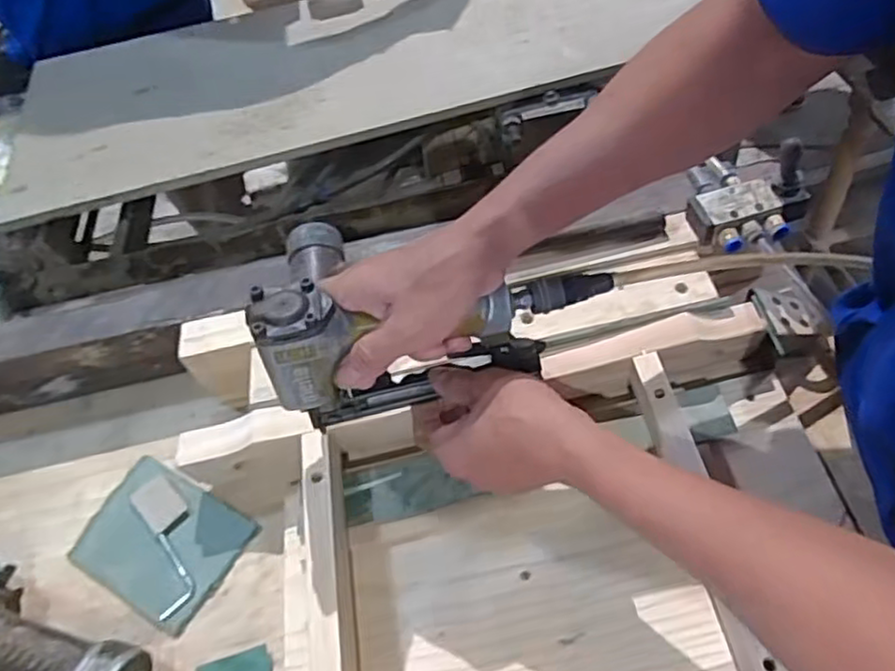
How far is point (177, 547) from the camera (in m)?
0.551
